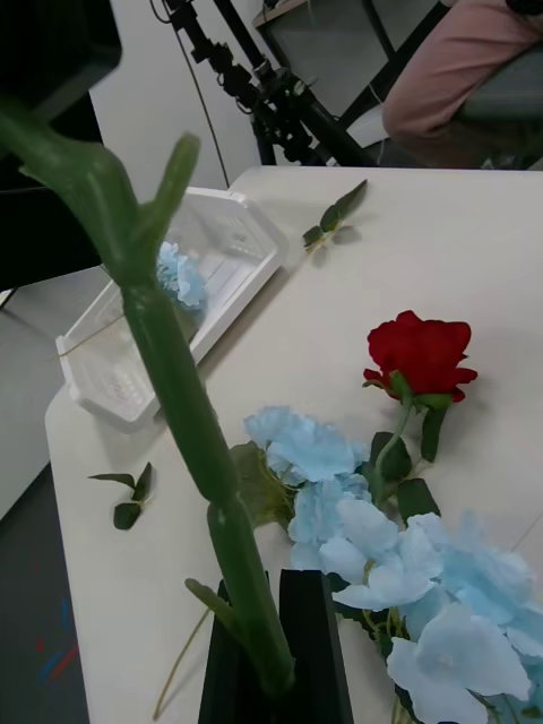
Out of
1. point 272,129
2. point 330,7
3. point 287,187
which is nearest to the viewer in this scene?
point 287,187

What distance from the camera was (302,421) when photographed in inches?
14.64

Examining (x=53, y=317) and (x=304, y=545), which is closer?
(x=304, y=545)

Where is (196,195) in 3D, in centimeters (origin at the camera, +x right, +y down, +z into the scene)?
(-11.6, -28.2, 74.1)

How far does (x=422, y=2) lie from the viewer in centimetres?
206.0

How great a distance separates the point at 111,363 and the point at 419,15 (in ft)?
7.556

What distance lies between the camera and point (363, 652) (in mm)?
317

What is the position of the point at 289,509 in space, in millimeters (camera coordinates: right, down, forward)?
(21, 130, 396)

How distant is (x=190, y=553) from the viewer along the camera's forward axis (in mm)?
477

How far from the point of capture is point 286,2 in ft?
6.624

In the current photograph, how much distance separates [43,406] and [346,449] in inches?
92.08

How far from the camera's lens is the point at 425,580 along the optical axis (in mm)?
205

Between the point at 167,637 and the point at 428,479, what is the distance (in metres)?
0.299

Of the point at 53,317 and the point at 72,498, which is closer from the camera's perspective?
the point at 72,498

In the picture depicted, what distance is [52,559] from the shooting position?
2.053 m

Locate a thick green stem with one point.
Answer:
[169,372]

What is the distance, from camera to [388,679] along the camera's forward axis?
298 mm

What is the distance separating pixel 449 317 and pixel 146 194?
2088 millimetres
